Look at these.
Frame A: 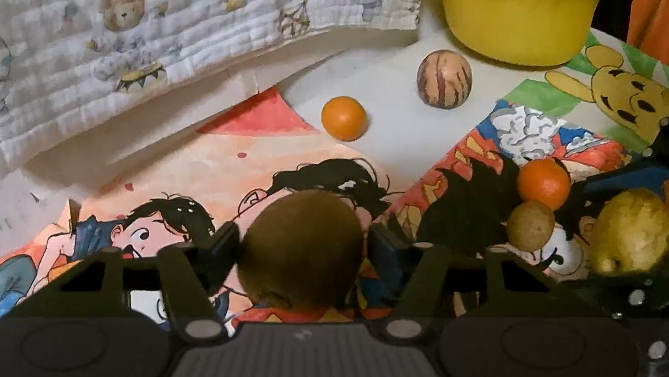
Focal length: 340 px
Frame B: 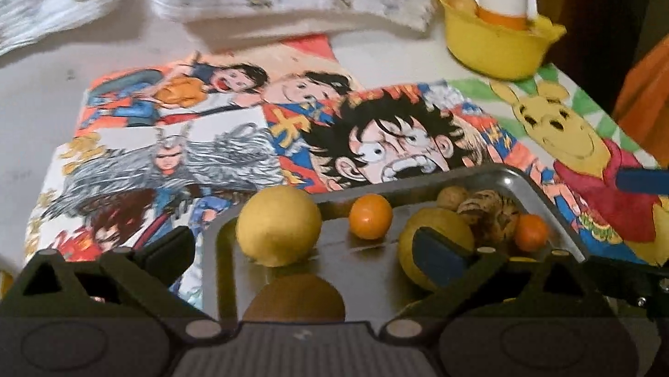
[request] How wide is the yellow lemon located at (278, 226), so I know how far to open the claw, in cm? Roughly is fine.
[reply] Approximately 6 cm.
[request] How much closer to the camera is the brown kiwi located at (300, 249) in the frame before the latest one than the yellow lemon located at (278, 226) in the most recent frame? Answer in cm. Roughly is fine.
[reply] 9 cm.
